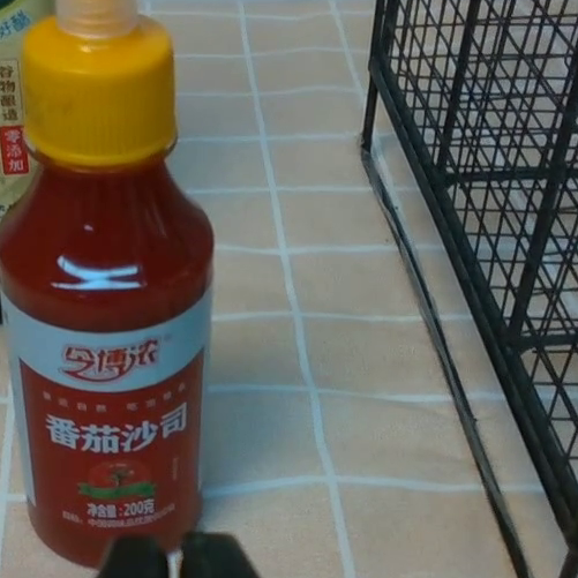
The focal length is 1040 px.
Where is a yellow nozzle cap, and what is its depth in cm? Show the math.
Location: (98, 51)
Endpoints: (23, 47), (171, 41)
Size in pixels = √((171 − 23)² + (47 − 41)²) = 148 px
Physical size ≈ 2.7 cm
Distance = focal length × physical size / size in pixels = 1040 × 2.7 / 148 = 19.0 cm
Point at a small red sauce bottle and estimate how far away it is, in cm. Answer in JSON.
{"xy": [104, 249], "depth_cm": 20.6}
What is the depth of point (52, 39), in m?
0.190
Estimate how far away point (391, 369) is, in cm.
34.0
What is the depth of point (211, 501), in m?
0.297
